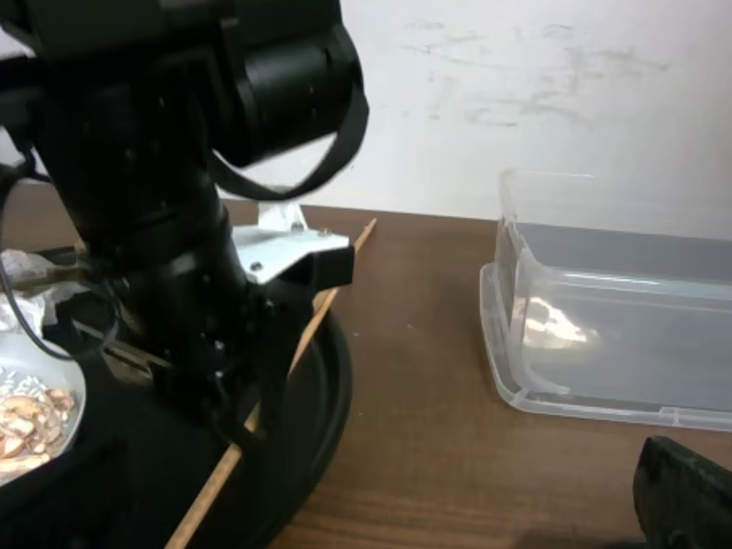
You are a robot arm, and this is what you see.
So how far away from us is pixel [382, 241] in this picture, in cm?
56.1 centimetres or so.
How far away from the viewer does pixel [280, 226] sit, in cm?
29.6 centimetres from the camera.
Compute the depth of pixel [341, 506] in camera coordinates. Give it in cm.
28.1 centimetres, roughly.
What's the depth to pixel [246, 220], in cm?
I'd say 59.4 centimetres.
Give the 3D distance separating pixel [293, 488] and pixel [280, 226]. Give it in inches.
approx 5.4 inches
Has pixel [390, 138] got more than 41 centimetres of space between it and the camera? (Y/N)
Y
